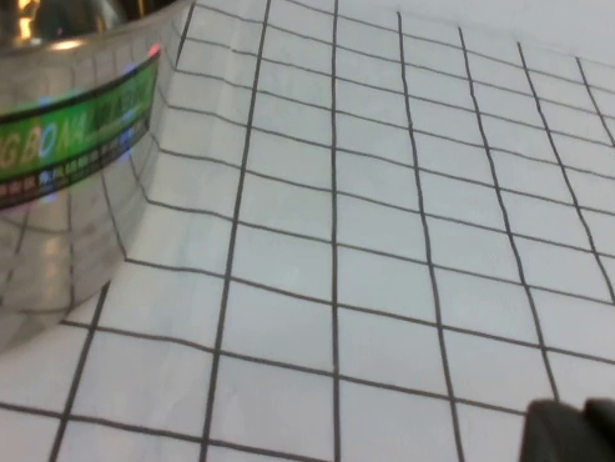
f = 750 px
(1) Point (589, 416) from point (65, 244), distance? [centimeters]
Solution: 20.8 centimeters
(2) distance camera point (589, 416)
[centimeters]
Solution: 10.9 centimeters
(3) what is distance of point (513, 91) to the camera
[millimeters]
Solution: 576 millimeters
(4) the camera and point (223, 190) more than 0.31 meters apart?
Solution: yep
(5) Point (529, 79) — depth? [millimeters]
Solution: 599 millimeters
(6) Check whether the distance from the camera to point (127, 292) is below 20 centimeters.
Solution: nope
